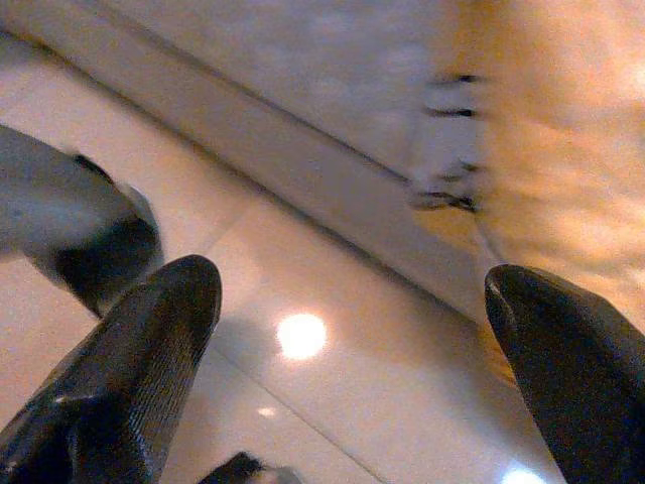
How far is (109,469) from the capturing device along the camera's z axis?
0.061 meters

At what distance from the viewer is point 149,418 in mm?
66

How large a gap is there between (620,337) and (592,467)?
0.91 inches

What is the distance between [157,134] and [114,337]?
2.816 ft

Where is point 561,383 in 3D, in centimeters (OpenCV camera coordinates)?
(4.4, 2.7, 7.5)

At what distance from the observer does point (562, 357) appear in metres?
0.074

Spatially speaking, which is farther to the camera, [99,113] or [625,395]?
[99,113]

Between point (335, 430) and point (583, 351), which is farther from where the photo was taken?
point (335, 430)

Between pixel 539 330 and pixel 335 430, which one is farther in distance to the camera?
pixel 335 430

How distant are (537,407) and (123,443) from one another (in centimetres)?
7.9

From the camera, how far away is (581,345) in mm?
69

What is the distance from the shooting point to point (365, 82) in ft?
1.149

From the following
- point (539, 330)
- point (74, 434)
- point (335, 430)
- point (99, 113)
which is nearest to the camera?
point (74, 434)

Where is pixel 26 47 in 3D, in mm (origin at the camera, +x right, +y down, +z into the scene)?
(-645, -415, 898)

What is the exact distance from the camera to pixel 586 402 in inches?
2.71

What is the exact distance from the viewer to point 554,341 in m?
0.076

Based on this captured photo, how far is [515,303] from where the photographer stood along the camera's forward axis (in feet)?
0.296

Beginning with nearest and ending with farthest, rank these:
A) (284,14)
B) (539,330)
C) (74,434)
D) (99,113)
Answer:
1. (74,434)
2. (539,330)
3. (284,14)
4. (99,113)

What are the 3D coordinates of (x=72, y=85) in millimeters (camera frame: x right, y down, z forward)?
(-536, -327, 877)

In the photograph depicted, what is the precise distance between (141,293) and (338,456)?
585mm

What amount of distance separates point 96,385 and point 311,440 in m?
0.597

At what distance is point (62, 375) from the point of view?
6.1 cm

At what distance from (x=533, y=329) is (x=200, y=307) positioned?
70 millimetres
